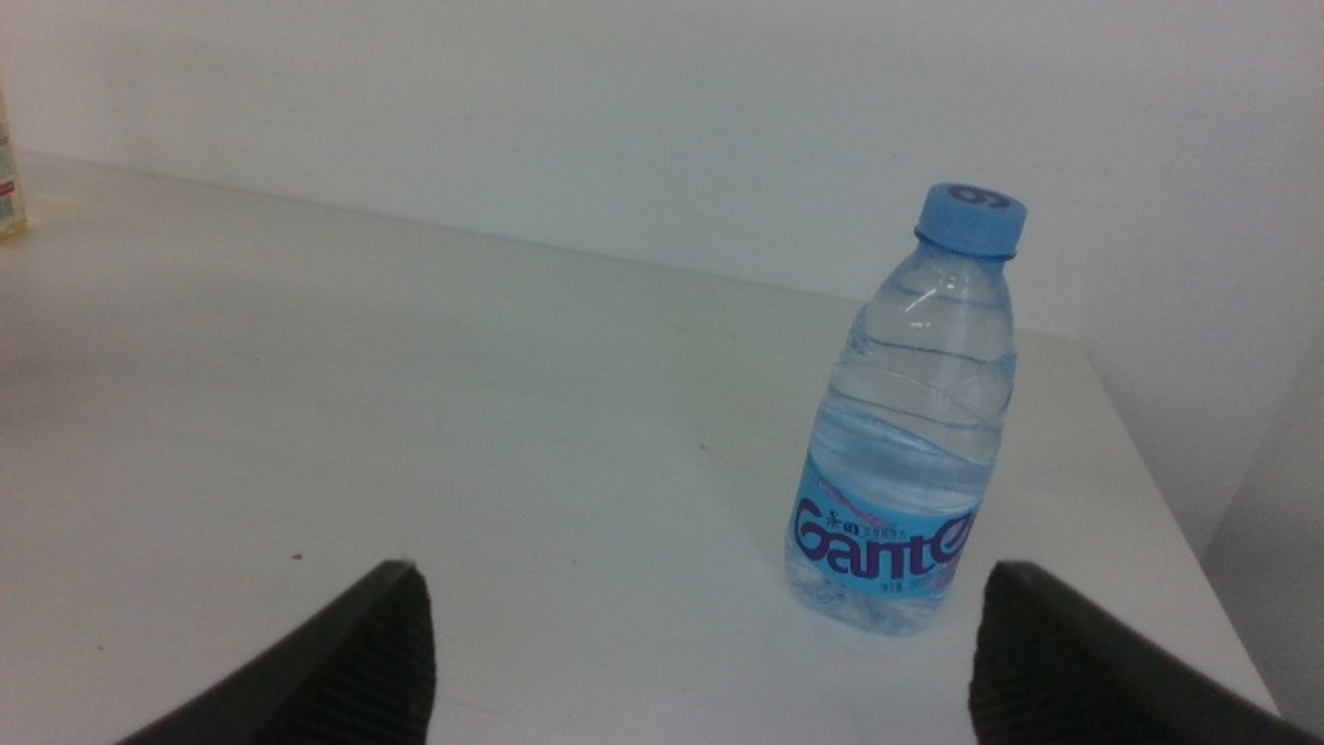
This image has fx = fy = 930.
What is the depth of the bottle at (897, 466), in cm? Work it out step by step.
Physical size: about 16.4 cm
Endpoints: (852, 624), (977, 188)
Apparent size = sqrt((977 - 852)^2 + (624 - 188)^2) = 454 px
Depth = focal length * physical size / apparent size = 930 * 16.4 / 454 = 33.6 cm
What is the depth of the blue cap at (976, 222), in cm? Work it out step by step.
Physical size: about 3.0 cm
Endpoints: (923, 207), (1018, 234)
Apparent size = sqrt((1018 - 923)^2 + (234 - 207)^2) = 99 px
Depth = focal length * physical size / apparent size = 930 * 3.0 / 99 = 28.2 cm
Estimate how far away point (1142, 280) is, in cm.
61.6
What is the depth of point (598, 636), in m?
0.34
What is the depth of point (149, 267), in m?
0.54
